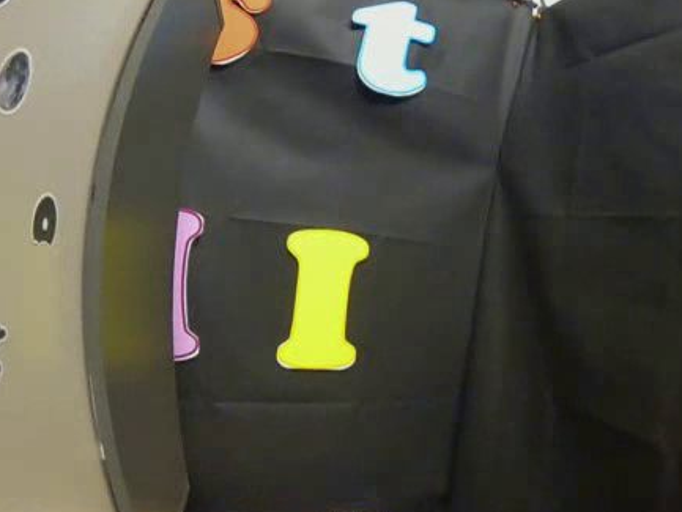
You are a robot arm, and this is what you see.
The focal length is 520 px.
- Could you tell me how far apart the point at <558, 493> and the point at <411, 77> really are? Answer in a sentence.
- It comes to 105.1 cm.
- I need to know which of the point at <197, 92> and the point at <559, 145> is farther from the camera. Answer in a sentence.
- I think the point at <559, 145>.
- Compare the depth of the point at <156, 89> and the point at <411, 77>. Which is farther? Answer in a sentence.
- The point at <411, 77> is further.
